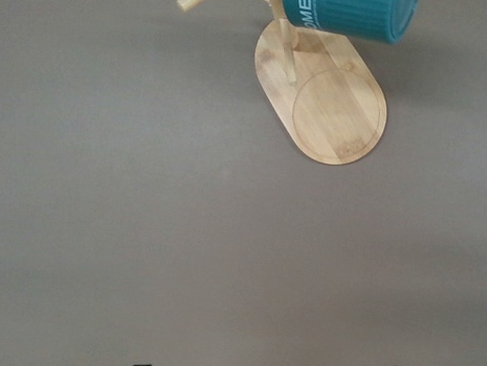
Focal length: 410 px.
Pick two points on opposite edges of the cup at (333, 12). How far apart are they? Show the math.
Physical size ≈ 11.5 cm
Opposite edges: (285, 12), (415, 12)
Size in pixels = 415 - 285 = 130 px
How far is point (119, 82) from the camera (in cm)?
57.2
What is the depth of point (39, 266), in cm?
61.4
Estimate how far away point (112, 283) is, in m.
0.615
